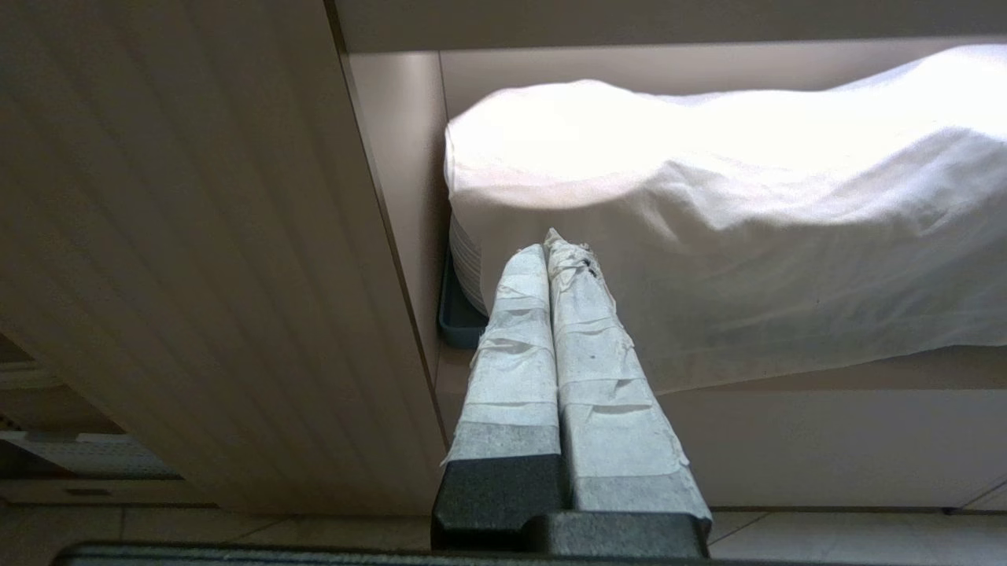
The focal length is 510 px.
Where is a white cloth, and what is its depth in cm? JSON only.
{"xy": [747, 237], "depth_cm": 47.9}
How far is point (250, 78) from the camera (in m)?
0.281
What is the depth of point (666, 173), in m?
0.477
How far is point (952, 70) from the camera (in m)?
0.549
